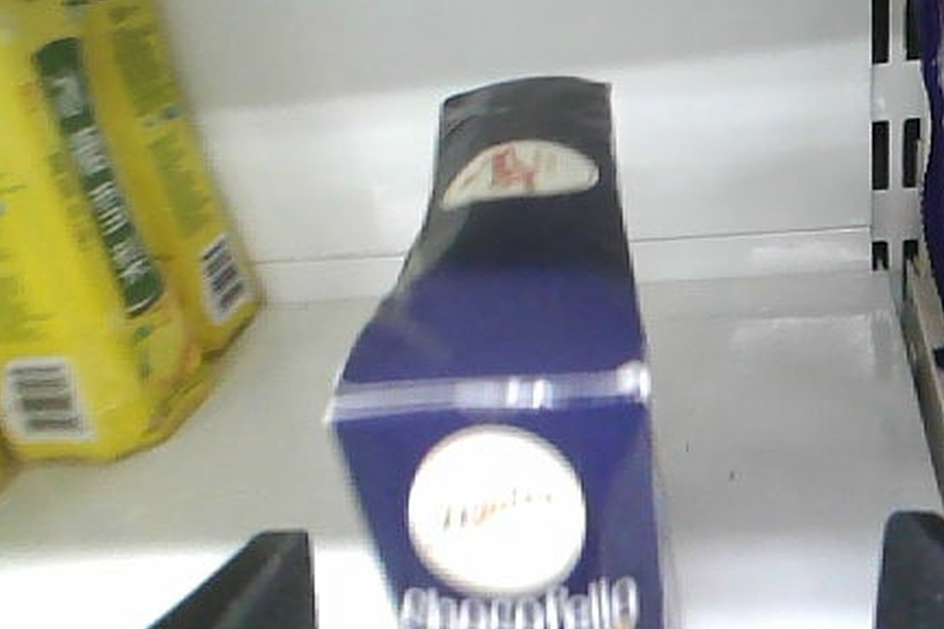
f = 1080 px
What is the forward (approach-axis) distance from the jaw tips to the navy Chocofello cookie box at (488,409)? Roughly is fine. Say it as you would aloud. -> Two centimetres.
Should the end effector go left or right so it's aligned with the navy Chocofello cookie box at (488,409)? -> Left.
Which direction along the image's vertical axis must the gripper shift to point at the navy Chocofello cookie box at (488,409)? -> Up.
